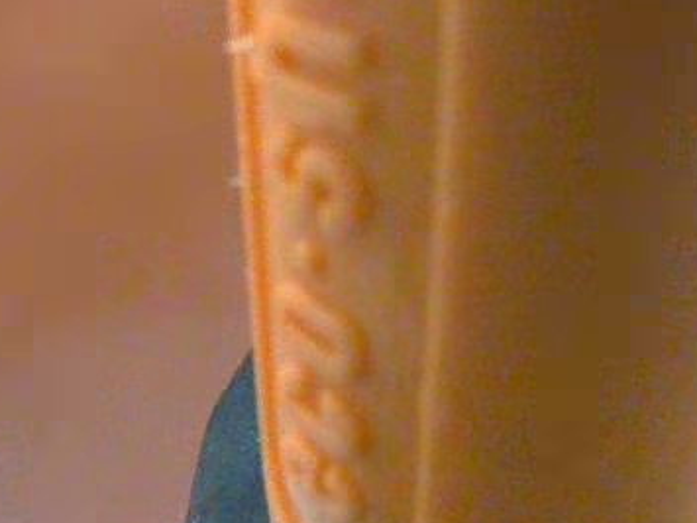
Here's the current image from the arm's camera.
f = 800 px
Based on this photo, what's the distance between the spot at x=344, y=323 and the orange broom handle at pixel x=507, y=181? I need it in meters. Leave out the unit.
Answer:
0.017
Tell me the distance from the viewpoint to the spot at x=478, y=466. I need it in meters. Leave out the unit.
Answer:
0.062
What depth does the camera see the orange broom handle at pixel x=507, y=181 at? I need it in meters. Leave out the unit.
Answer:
0.053
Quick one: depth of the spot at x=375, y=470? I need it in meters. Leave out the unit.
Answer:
0.066
